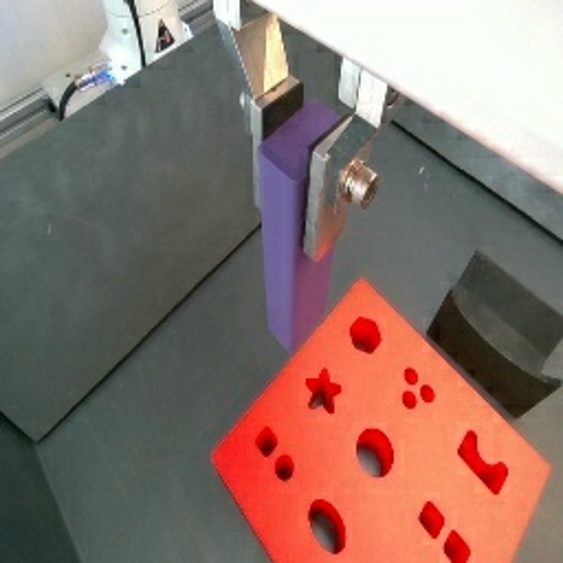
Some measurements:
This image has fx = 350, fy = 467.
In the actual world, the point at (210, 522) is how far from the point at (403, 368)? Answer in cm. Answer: ~23.2 cm
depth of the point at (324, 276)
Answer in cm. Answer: ~18.4 cm
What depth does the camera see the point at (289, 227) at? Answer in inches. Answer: ~5.5 in
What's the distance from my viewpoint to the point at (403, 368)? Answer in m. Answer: ~0.361 m
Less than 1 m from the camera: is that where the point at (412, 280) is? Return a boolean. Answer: True
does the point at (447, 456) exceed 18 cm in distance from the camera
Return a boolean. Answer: True
